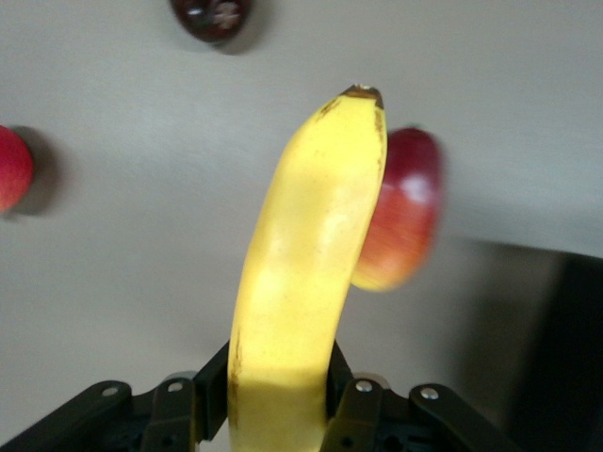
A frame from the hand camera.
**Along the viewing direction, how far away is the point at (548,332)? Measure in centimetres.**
29.1

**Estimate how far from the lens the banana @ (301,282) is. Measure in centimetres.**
11.2

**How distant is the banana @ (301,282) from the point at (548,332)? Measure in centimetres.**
27.5

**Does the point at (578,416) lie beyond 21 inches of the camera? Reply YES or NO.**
NO

